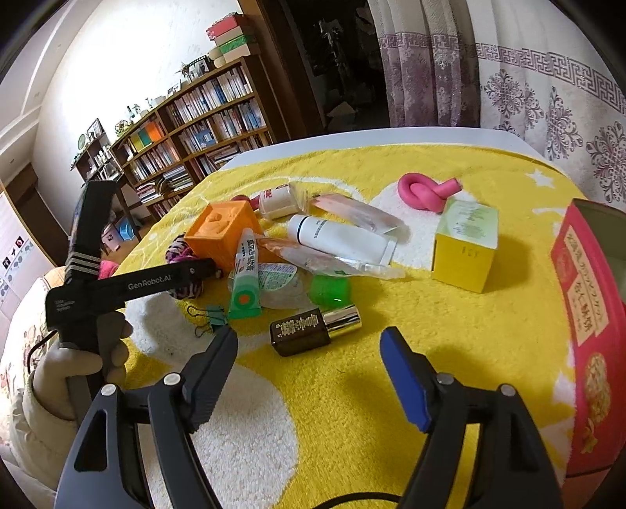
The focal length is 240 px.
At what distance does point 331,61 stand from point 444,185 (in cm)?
385.1

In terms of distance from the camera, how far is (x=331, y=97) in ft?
9.32

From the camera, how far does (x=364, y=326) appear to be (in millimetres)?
156

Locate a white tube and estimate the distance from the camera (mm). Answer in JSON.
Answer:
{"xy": [340, 234], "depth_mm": 207}

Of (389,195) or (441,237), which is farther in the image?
(389,195)

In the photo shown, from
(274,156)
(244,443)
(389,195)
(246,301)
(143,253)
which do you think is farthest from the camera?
(274,156)

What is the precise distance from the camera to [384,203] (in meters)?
0.25

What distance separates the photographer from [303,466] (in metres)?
0.10

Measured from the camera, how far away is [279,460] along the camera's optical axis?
0.340ft

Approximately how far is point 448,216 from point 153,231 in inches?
19.07

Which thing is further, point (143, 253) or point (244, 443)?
point (143, 253)

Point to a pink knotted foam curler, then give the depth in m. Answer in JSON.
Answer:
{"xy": [424, 192], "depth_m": 0.213}

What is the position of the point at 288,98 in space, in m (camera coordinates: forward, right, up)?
(1.318, -0.131, 1.128)

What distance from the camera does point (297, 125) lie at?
4.848 ft

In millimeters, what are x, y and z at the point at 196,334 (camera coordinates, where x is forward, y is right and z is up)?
(189, -98, -59)

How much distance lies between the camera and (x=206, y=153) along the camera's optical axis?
5.054 feet

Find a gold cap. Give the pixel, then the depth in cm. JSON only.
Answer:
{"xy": [343, 320], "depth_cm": 14.8}

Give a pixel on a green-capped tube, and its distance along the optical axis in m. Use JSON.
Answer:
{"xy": [245, 280], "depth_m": 0.175}

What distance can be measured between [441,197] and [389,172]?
11.6cm

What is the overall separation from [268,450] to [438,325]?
13.2 centimetres

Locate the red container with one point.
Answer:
[590, 325]

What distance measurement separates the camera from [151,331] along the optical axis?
8.14 inches

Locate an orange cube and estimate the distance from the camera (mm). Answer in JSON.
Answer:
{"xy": [220, 234], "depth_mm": 198}
